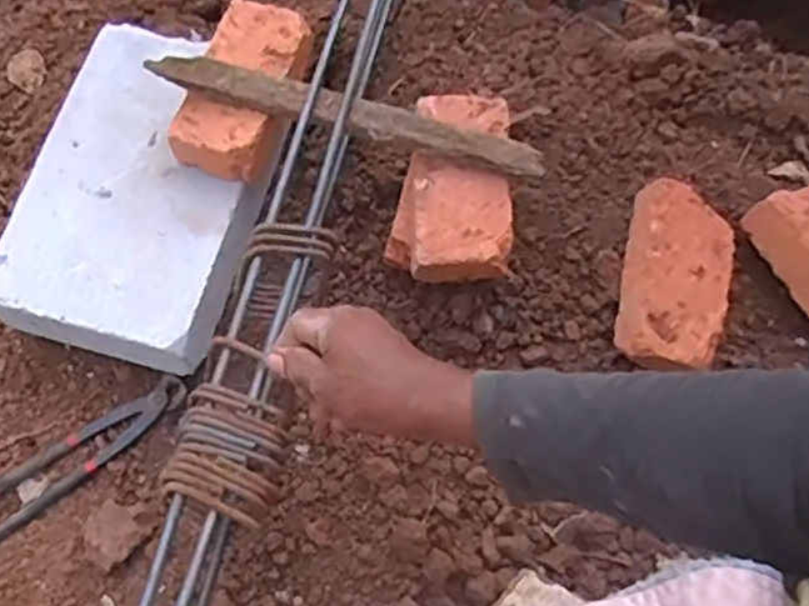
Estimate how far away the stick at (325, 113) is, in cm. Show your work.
Edges: (144, 62), (544, 168)
Real size ≈ 34.9 cm
Size in pixels = √((544 − 144)² + (168 − 62)²) = 414 px
Focal length ≈ 780 px
Depth = focal length × real size ÷ size in pixels = 780 × 34.9 ÷ 414 = 65.8 cm
